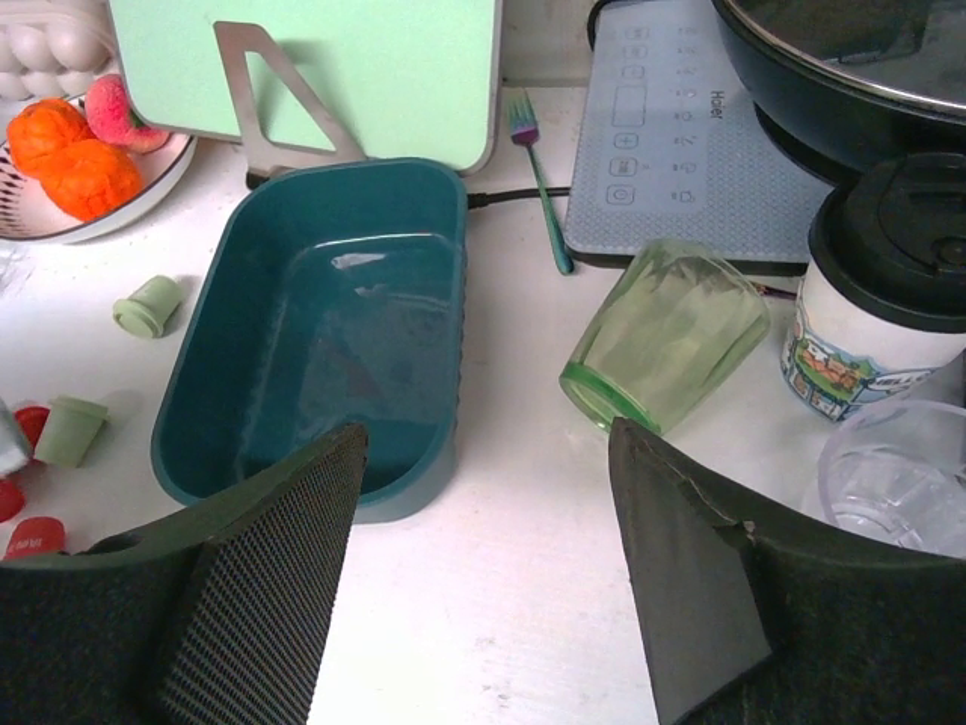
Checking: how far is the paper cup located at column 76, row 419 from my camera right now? 368 millimetres.
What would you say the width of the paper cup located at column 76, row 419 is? 28 millimetres.
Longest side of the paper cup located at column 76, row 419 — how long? 41 millimetres.
